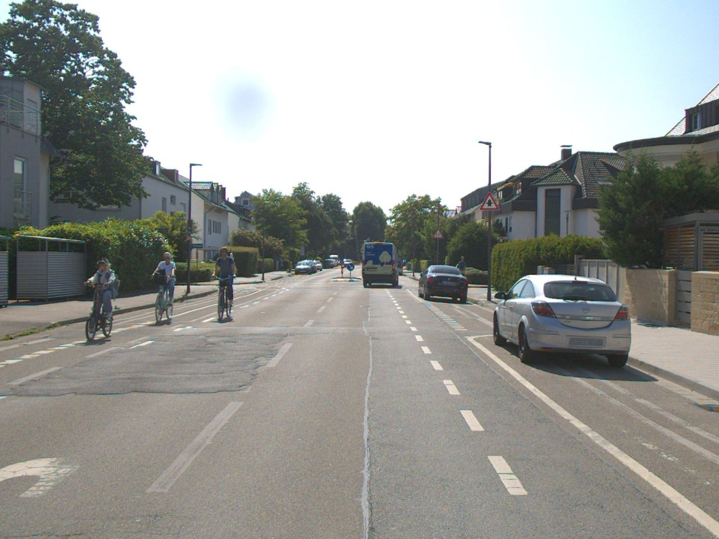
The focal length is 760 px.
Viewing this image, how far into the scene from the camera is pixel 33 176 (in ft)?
104

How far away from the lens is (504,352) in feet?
42.7

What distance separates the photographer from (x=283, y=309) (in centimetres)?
2302

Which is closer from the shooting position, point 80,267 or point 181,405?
point 181,405

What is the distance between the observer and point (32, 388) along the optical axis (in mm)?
9097

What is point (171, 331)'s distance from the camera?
16223 millimetres

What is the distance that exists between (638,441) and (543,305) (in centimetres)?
528

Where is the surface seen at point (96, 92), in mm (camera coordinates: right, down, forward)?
(-15016, -9625, 43524)

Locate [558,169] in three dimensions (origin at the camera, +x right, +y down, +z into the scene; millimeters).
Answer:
(16493, -7906, 62059)

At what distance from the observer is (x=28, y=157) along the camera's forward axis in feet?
103

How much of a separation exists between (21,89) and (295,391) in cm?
3059

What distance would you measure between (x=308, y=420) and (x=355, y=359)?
4.43 meters

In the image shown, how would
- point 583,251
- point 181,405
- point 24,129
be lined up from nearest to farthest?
point 181,405
point 583,251
point 24,129

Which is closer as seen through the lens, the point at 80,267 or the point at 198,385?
the point at 198,385

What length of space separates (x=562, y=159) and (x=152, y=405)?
63.1 m

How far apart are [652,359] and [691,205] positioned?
11.5 m

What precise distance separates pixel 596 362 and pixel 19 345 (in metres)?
10.2

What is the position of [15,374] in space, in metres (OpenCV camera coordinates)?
(-4.67, 1.36, 10.43)

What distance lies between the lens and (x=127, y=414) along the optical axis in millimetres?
7489

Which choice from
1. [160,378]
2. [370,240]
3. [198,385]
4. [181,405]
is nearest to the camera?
[181,405]

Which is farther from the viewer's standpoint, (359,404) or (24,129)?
(24,129)

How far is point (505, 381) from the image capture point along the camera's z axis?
9.88 meters

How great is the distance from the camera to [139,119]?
46.1m
